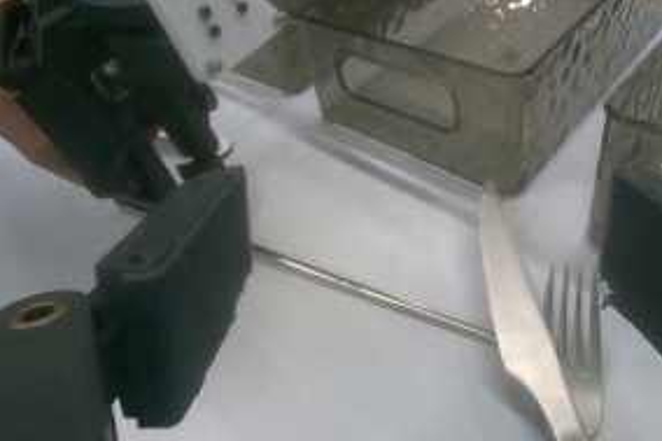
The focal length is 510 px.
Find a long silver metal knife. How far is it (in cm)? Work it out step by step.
Pixel: (530, 353)
Edges: (495, 326), (539, 310)
Size in the image = √((539 - 495)² + (326 - 310)²) = 47 px
Actual size ≈ 1.9 cm
Depth = focal length · actual size / size in the image = 510 · 1.9 / 47 = 20.6 cm
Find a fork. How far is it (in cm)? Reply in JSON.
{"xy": [576, 341], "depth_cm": 20.5}
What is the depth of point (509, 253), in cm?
22.9
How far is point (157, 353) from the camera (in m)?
0.065
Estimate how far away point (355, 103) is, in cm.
31.0
